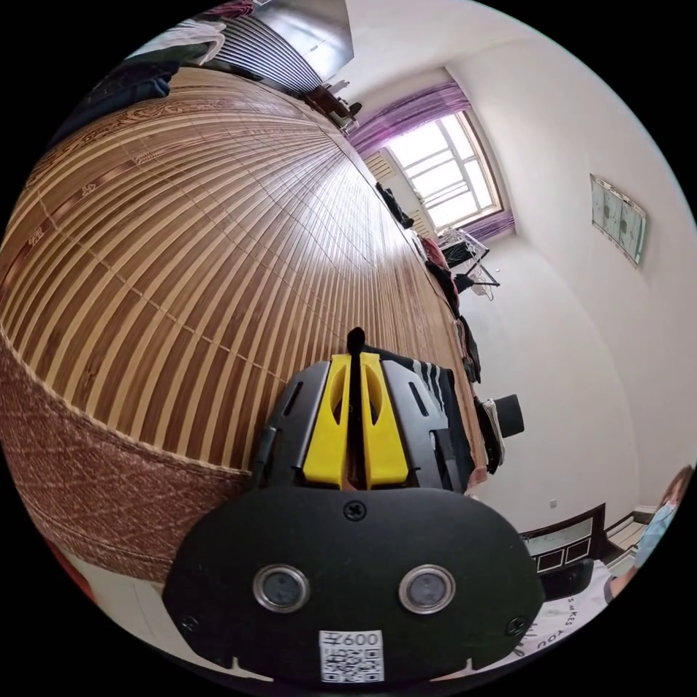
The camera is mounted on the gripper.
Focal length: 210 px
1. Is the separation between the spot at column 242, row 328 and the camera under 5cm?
No
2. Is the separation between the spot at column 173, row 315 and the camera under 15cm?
Yes
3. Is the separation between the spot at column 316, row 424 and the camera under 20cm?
Yes
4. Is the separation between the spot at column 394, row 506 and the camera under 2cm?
No
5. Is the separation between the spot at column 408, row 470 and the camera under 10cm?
Yes
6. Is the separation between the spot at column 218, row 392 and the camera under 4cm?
No
